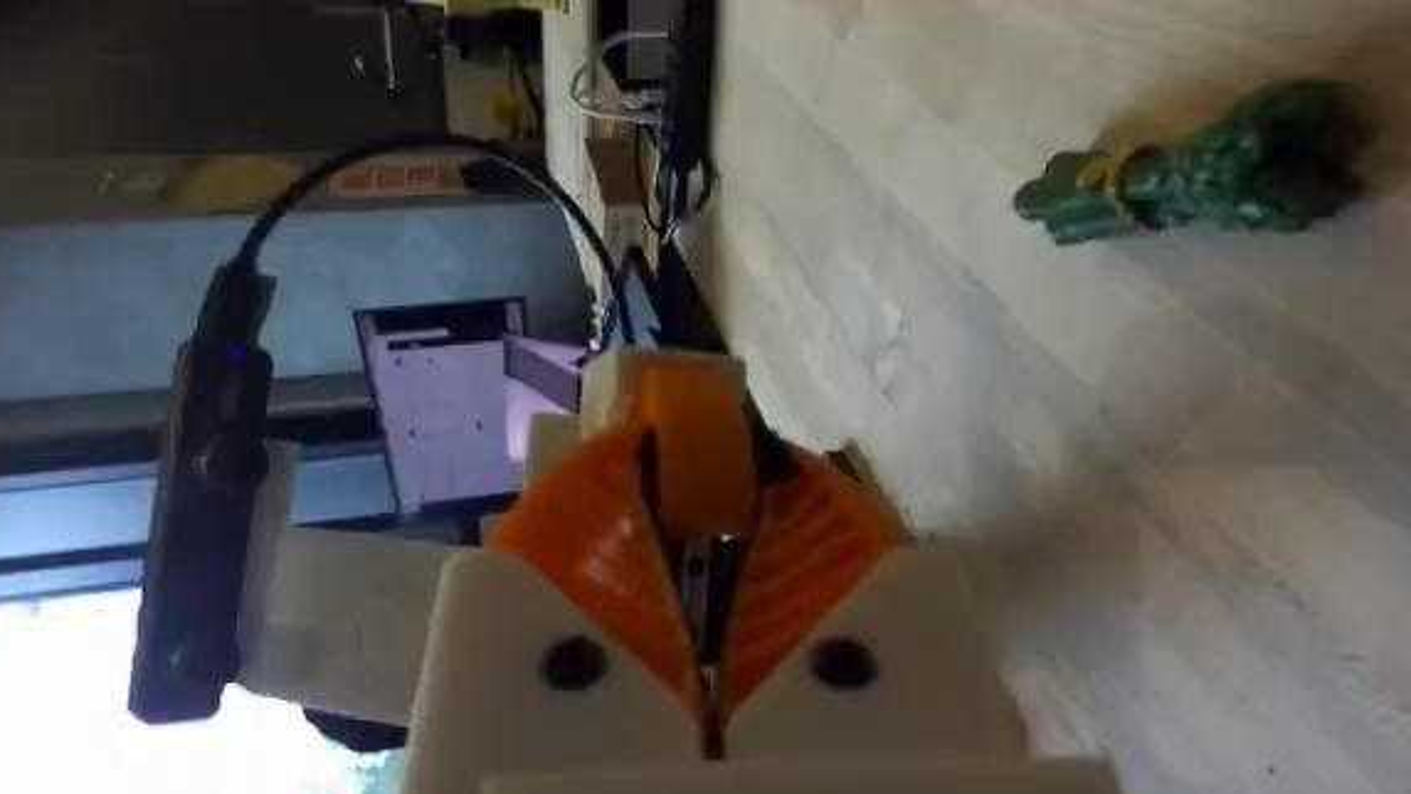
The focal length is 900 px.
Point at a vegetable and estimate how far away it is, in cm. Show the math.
Location: (1200, 168)
Opposite edges: (1048, 235), (1365, 132)
Size in pixels = sqrt((1365 - 1048)**2 + (235 - 132)**2) = 333 px
True size ~ 8.9 cm
Depth = focal length * true size / size in pixels = 900 * 8.9 / 333 = 24.1 cm
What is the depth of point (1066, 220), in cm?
28.9
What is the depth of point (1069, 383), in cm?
32.7
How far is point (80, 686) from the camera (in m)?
2.469
